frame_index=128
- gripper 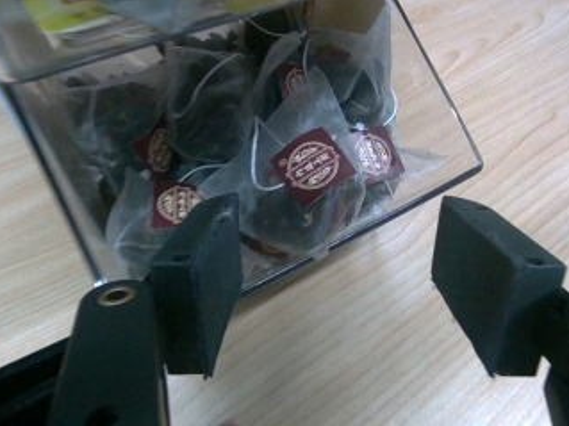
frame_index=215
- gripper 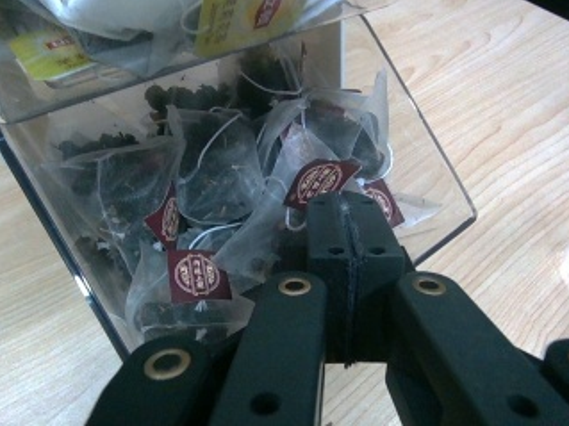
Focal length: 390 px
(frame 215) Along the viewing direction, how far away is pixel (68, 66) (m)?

Approx. 0.092 m

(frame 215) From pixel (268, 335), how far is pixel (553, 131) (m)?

Approx. 0.330 m

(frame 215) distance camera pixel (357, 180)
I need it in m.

Approx. 0.151 m

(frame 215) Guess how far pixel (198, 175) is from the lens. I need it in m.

Approx. 0.143 m

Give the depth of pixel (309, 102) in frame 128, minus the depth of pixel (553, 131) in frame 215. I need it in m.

-0.168 m

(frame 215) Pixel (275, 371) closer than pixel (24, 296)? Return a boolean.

True

